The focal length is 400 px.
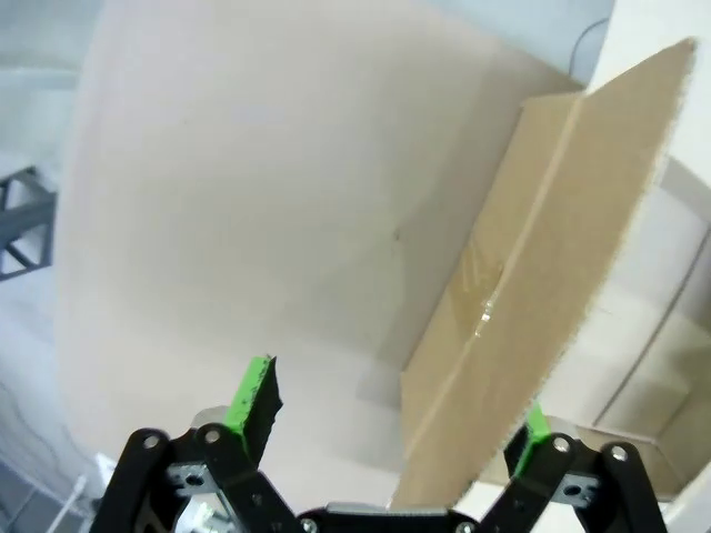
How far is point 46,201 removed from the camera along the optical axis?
1.178 m

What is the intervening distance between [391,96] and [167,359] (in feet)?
1.048

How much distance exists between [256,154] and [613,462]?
11.54 inches

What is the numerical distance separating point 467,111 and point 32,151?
5.732 feet

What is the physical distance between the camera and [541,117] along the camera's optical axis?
220 mm

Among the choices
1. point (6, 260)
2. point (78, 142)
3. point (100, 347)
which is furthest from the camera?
point (6, 260)

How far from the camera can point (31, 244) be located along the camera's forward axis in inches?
48.23

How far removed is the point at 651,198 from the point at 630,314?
10.9 cm

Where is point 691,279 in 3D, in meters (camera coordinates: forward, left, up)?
(0.293, -0.323, -0.007)

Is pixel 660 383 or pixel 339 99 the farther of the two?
pixel 660 383

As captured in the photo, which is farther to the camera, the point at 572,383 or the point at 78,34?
the point at 78,34

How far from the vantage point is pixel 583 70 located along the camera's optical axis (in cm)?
24.9

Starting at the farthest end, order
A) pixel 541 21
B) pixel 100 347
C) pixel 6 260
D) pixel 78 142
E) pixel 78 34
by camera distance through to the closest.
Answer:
1. pixel 6 260
2. pixel 78 34
3. pixel 100 347
4. pixel 78 142
5. pixel 541 21

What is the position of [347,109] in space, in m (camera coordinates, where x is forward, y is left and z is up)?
(0.279, 0.006, 0.119)

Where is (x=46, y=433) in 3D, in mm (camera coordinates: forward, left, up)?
(1750, 1840, -959)

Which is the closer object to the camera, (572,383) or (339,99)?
(339,99)

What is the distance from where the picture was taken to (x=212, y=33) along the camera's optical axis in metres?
0.264

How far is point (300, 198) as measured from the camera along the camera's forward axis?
0.305 meters

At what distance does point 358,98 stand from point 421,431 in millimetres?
233

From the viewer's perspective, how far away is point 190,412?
0.392m

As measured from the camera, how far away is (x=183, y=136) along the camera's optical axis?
0.293 metres

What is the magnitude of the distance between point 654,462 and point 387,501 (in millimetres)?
320

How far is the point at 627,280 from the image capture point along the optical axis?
0.300 m
